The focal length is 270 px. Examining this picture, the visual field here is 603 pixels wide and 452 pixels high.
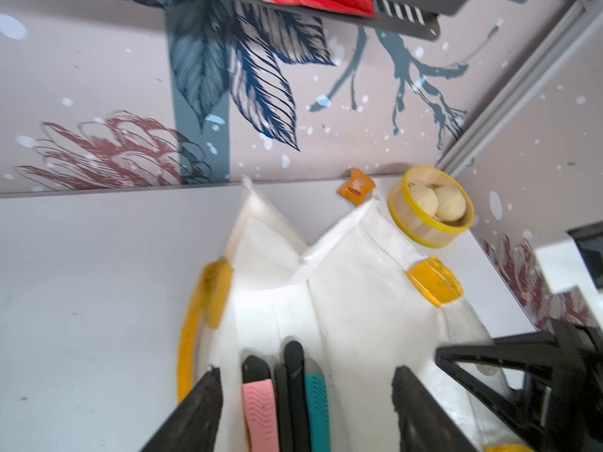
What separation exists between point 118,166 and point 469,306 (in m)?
0.52

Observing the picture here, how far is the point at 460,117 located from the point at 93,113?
2.412 ft

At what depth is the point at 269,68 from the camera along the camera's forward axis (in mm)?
418

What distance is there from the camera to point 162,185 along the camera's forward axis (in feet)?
1.63

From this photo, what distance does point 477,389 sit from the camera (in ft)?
0.65

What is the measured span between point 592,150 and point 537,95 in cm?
14.4

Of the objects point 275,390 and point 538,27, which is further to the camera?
point 538,27

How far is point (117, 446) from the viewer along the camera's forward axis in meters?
0.28

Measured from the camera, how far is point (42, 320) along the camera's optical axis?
32.4cm

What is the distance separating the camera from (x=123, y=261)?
38.6cm

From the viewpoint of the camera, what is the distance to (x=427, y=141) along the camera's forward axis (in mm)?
677

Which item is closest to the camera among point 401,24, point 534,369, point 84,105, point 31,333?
point 534,369

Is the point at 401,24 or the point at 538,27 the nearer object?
the point at 401,24

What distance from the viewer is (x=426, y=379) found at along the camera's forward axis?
0.23m

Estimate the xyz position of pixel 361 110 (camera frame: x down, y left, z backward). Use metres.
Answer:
(-0.216, -0.119, -0.538)

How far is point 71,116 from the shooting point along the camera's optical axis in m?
0.37

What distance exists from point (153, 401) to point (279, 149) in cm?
42.0

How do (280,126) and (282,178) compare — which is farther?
(282,178)

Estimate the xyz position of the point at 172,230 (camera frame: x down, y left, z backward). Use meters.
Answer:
(0.007, 0.204, -0.431)

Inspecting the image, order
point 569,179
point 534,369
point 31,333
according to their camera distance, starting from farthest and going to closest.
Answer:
1. point 569,179
2. point 31,333
3. point 534,369

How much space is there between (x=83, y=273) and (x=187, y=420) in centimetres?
39.3

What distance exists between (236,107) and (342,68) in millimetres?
190

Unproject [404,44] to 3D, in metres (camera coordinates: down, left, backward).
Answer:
(-0.289, -0.174, -0.458)
